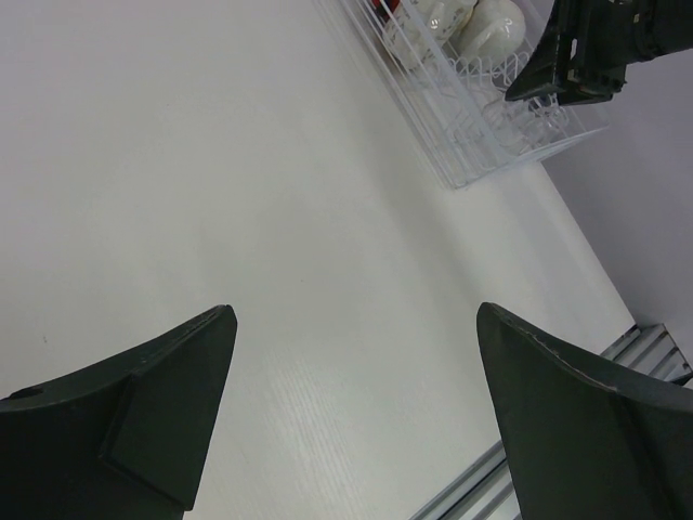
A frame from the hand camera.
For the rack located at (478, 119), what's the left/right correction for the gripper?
Around 14.8 cm to the right.

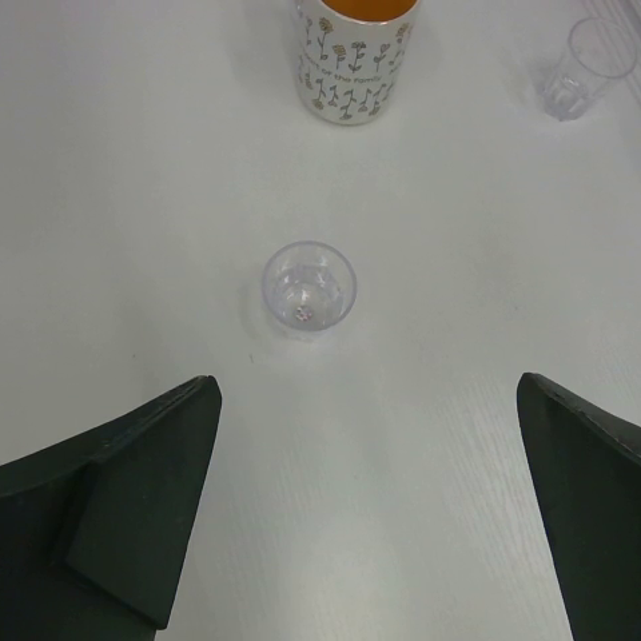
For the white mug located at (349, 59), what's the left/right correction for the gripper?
Around 1.5 cm to the left.

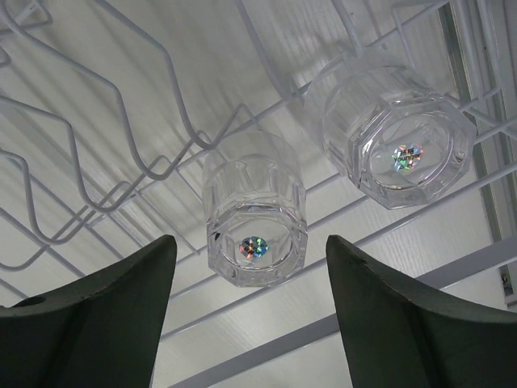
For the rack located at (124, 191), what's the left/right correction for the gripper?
Around 9.5 cm to the left.

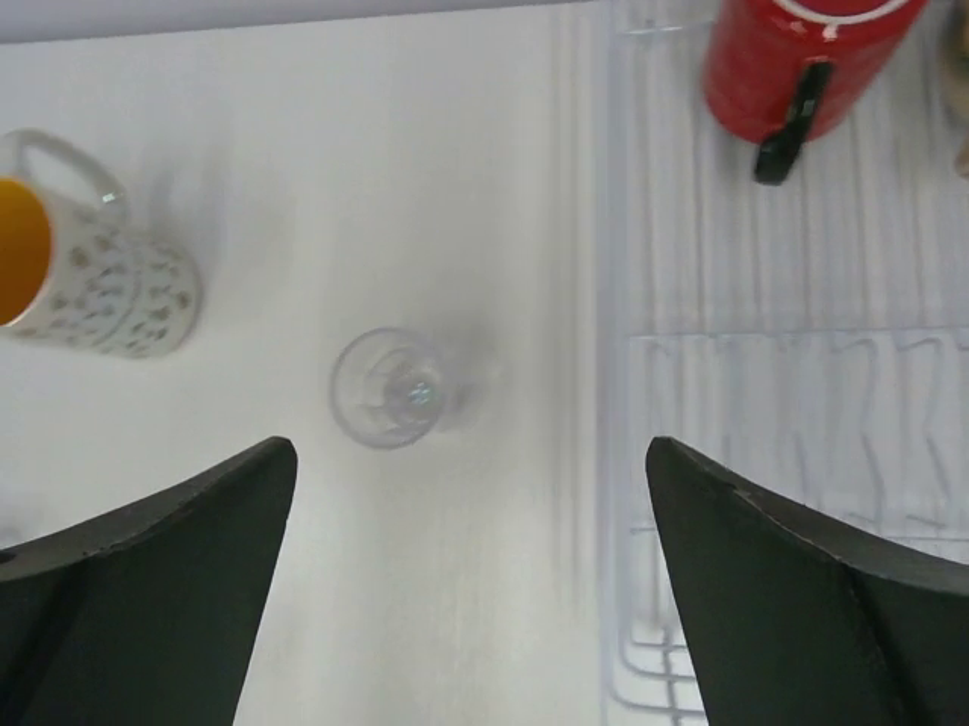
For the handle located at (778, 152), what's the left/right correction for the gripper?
Around 15.1 cm to the right.

